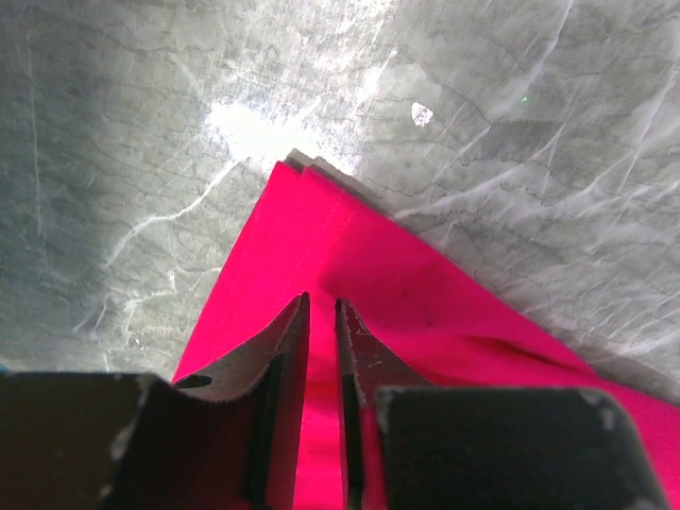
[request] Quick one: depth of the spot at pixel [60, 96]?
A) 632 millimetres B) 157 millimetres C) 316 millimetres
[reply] B
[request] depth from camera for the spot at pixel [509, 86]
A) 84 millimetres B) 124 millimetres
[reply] B
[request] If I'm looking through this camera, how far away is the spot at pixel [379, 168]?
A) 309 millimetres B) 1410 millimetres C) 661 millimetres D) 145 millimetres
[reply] D
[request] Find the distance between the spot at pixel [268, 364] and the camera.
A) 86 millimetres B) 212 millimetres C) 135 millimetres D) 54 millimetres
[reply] A
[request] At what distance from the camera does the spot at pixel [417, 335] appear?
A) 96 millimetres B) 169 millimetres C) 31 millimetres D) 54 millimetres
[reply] B
